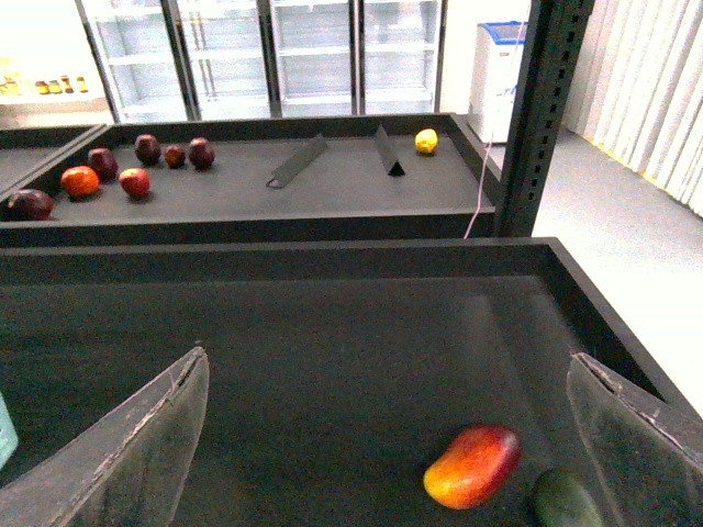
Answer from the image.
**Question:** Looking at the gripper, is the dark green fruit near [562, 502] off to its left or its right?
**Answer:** right

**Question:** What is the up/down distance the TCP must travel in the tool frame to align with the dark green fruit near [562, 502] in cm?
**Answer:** down 33.9

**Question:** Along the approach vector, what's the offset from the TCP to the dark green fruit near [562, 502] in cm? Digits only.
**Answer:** 17.7

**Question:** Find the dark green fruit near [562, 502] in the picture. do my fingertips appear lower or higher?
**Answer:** higher

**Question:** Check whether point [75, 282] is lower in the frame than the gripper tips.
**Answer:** no

